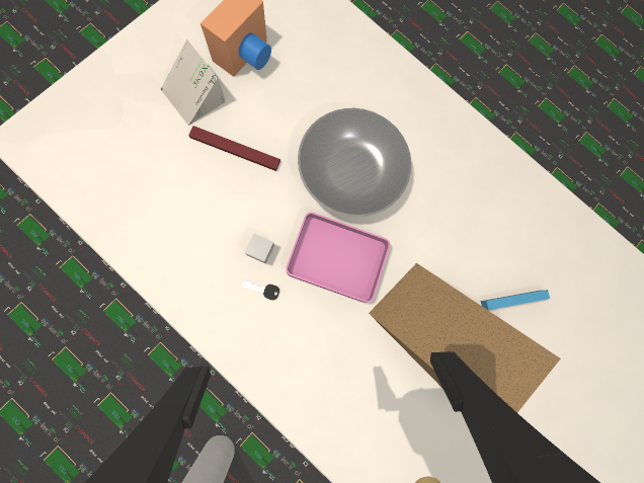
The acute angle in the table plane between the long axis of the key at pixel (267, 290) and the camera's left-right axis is 18 degrees.
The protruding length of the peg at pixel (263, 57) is 0.03 m.
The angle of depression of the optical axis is 79 degrees.
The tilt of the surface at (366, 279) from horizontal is 0 degrees.
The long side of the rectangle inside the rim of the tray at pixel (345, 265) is 0.11 m.
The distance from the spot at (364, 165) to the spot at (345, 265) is 0.14 m.
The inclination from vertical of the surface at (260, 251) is 89 degrees.
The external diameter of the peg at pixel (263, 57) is 0.04 m.
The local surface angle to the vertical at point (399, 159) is 40 degrees.
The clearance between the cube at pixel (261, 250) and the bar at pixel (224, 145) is 0.10 m.
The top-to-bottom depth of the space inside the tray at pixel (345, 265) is 0.02 m.
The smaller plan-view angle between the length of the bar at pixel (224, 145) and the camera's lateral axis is 21 degrees.
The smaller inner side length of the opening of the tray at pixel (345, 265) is 0.08 m.
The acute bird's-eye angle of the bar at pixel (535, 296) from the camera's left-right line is 10 degrees.
